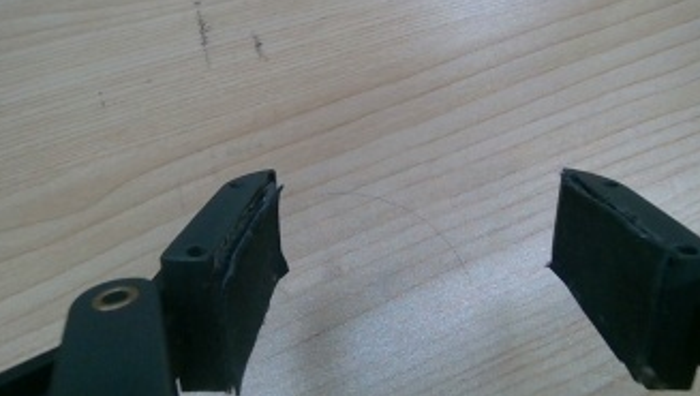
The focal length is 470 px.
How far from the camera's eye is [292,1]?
20.1 cm

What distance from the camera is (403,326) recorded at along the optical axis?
131 millimetres

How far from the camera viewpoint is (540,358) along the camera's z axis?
124 mm

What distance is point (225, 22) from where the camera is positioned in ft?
0.650

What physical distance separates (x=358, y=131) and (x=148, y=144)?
3.01 inches

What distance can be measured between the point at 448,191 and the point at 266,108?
0.244 ft

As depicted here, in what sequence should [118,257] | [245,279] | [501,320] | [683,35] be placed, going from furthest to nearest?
[683,35], [118,257], [501,320], [245,279]

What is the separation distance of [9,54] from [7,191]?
0.239 feet

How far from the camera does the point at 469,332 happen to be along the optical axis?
0.129m

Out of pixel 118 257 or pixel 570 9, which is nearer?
pixel 118 257

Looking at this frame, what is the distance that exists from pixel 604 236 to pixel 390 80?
0.360 ft

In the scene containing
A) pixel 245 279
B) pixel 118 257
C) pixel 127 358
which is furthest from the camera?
pixel 118 257

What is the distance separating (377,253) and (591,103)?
9.4 centimetres

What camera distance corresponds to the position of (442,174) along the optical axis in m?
0.153

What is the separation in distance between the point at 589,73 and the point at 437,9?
6.6 centimetres

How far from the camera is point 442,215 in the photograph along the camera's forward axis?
0.146m

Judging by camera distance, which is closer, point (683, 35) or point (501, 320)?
point (501, 320)

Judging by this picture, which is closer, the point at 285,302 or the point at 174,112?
the point at 285,302

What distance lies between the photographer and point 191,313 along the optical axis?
0.232ft

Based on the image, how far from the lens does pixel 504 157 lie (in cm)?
15.4

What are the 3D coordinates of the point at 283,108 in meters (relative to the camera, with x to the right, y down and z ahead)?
(-0.024, -0.034, 0.173)

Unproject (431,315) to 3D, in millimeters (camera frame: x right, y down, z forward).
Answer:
(23, 33, 132)

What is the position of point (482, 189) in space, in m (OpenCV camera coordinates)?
(0.043, -0.003, 0.149)
